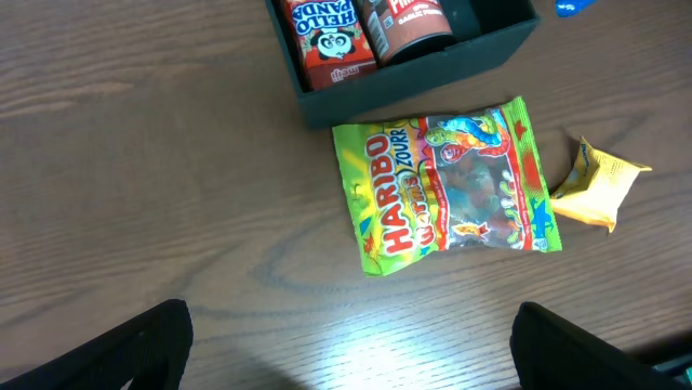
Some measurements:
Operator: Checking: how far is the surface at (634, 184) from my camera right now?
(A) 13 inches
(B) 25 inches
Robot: (A) 13 inches
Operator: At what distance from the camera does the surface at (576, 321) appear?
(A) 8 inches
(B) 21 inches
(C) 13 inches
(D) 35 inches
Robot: (C) 13 inches
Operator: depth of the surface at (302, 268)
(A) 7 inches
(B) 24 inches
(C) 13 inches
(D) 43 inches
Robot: (C) 13 inches
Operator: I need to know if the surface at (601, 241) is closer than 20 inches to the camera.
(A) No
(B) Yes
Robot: (B) Yes
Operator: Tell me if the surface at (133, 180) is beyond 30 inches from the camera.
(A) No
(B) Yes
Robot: (A) No
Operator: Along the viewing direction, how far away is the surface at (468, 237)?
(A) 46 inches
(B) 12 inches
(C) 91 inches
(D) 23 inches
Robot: (B) 12 inches
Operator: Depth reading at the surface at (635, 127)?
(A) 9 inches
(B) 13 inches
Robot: (B) 13 inches
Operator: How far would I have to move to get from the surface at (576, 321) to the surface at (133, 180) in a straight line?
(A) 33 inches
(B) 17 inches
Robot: (B) 17 inches
